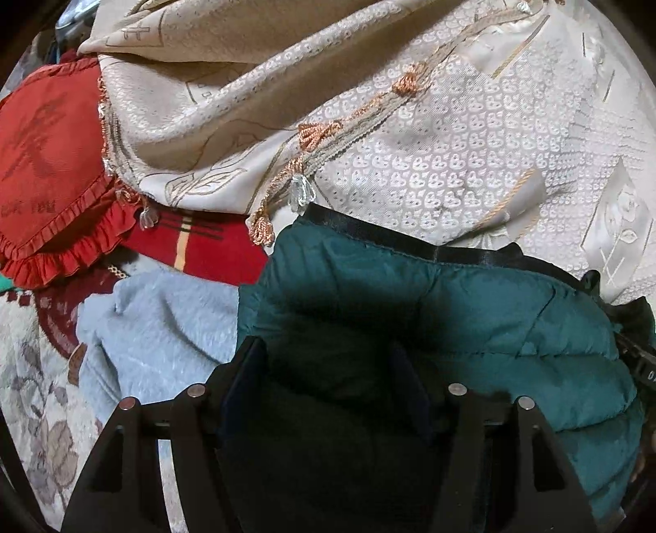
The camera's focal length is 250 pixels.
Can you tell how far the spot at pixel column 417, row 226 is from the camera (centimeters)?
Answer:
16.9
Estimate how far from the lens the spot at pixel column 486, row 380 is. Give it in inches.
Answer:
4.3
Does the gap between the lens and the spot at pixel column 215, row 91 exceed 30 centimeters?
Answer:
Nope
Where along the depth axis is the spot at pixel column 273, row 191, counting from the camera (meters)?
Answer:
0.181
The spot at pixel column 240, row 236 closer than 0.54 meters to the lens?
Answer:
Yep
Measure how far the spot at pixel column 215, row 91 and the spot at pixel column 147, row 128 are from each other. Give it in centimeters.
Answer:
8.2
